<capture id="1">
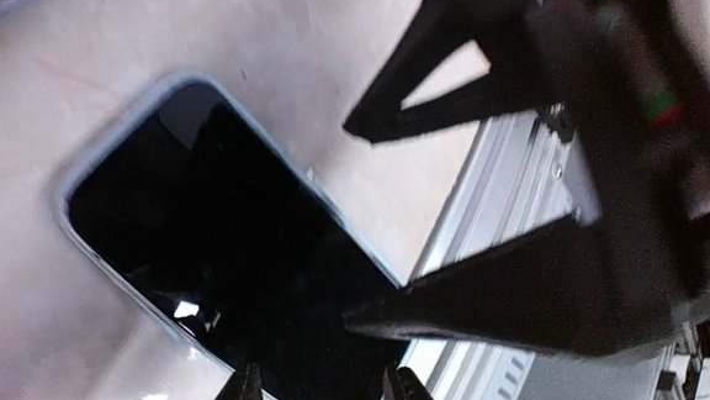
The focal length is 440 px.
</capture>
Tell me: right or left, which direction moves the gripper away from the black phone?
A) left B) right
B)
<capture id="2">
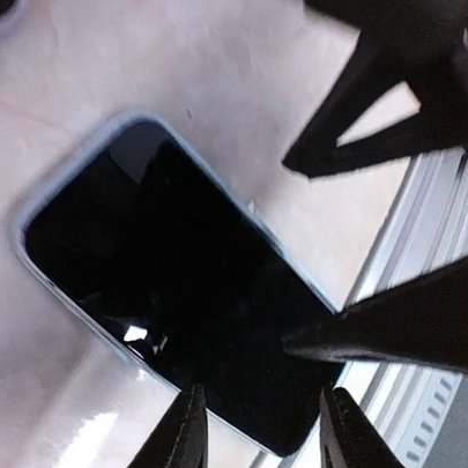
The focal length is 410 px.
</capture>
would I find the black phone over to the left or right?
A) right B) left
B)
